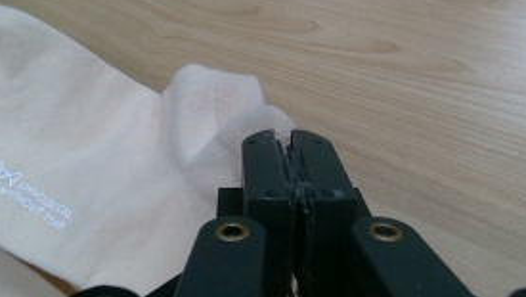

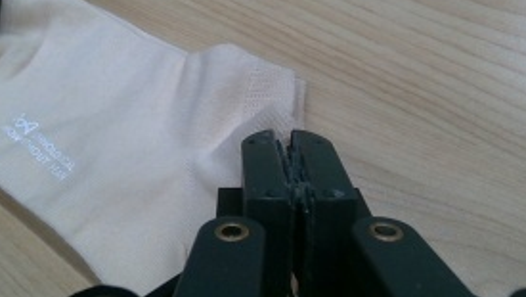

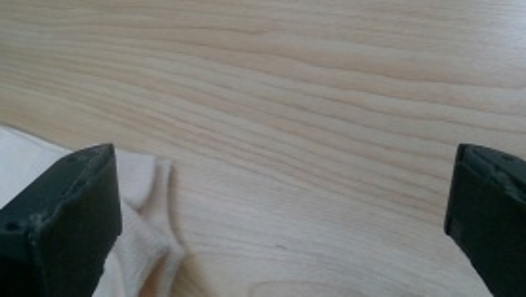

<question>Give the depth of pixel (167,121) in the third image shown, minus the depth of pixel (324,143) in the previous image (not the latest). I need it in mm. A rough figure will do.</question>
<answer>107 mm</answer>
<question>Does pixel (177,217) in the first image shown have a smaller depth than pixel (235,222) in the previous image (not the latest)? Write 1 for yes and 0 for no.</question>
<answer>0</answer>
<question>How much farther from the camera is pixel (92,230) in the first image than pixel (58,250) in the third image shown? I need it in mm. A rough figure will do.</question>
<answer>68 mm</answer>
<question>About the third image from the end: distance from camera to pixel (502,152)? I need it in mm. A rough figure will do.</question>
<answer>189 mm</answer>
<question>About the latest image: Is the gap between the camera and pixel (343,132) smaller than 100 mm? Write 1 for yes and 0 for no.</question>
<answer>0</answer>
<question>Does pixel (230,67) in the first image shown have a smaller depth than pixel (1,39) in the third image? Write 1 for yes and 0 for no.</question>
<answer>1</answer>
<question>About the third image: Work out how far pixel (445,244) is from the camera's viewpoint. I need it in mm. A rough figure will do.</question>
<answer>141 mm</answer>
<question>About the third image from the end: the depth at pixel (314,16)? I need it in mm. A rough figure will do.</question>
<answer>259 mm</answer>
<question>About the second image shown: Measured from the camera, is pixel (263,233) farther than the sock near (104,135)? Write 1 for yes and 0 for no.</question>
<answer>0</answer>
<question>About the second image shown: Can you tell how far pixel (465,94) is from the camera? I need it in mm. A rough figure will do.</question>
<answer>152 mm</answer>
